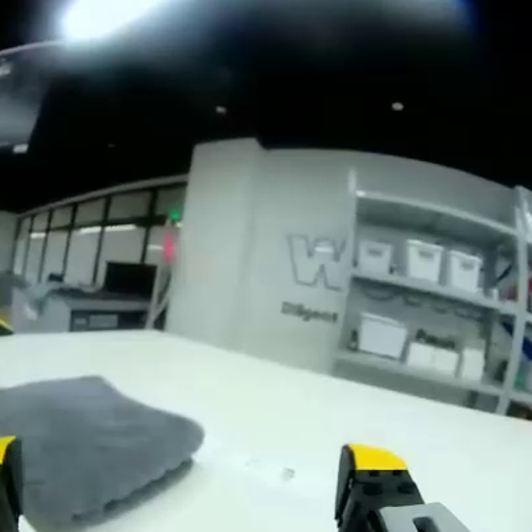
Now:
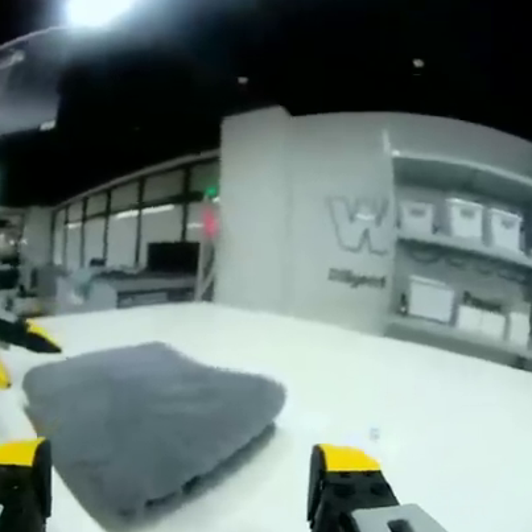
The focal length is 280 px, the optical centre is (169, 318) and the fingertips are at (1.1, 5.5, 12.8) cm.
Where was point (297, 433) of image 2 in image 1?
[216, 467]
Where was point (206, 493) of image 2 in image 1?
[122, 515]
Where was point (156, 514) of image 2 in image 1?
[81, 528]
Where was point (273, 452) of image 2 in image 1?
[187, 485]
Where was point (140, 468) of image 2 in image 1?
[72, 489]
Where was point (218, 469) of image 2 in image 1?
[134, 495]
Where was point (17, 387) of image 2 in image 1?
out of view
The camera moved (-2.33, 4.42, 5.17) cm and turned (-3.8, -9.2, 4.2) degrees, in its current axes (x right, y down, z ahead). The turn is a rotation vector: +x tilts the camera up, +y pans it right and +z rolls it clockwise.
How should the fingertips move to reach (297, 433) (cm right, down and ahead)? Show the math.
Match in image 1: (216, 467)
Lens distortion: too large to triangulate
Depth by eye ≈ 23.4 cm
Right of the camera ≈ 12.3 cm
Down from the camera ≈ 11.2 cm
Offset = (right, down, depth) − fingertips = (12.3, 11.2, 23.4) − (1.1, 5.5, 12.8) = (11.2, 5.7, 10.6) cm
Between the fingers? no
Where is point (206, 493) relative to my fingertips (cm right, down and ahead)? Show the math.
Match in image 1: (122, 515)
Lens distortion: too large to triangulate
Depth by eye ≈ 16.5 cm
Right of the camera ≈ 2.5 cm
Down from the camera ≈ 12.1 cm
Offset = (right, down, depth) − fingertips = (2.5, 12.1, 16.5) − (1.1, 5.5, 12.8) = (1.4, 6.6, 3.7) cm
Between the fingers? no
